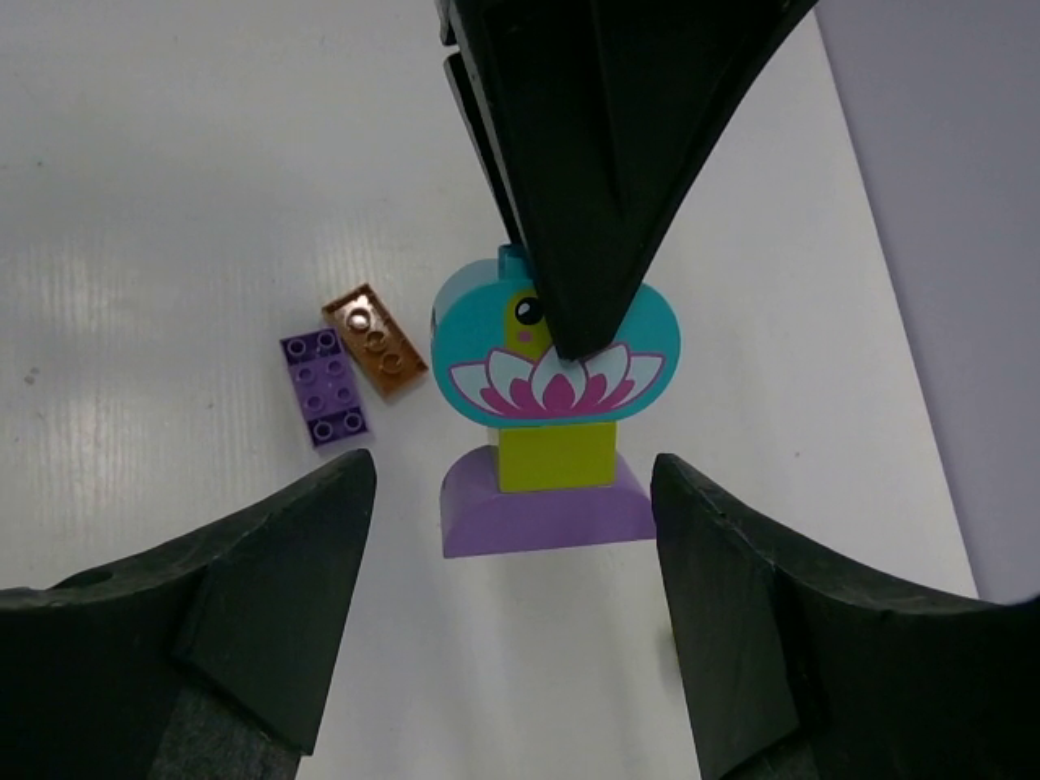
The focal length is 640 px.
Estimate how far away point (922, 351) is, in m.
0.53
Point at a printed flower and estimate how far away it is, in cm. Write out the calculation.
Position in the image: (507, 385)
Edges: (456, 387), (657, 377)
Span in pixels = √((657 − 456)² + (387 − 377)²) = 201 px
Actual span ≈ 5.1 cm
Depth = focal length × actual span / span in pixels = 640 × 5.1 / 201 = 16.2 cm
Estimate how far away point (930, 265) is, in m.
0.52
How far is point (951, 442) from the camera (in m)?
0.51
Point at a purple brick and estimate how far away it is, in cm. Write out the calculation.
Position in the image: (316, 356)
Edges: (309, 333), (341, 439)
Span in pixels = √((341 − 309)² + (439 − 333)²) = 111 px
Actual span ≈ 6.1 cm
Depth = focal length × actual span / span in pixels = 640 × 6.1 / 111 = 35.2 cm
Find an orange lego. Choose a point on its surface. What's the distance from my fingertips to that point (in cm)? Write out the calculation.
Where the fingertips would meet: pixel (510, 466), depth ≈ 14.9 cm
Orange lego: pixel (377, 342), depth ≈ 37.2 cm
Forward = object depth − fingertip depth = 37.2 − 14.9 = 22.3 cm
Right of the fingertips ≈ -8.5 cm
Down from the fingertips ≈ -4.4 cm
Total distance = √(forward² + right² + down²) = √(22.3² + (-8.5)² + (-4.4)²) = 24.3 cm
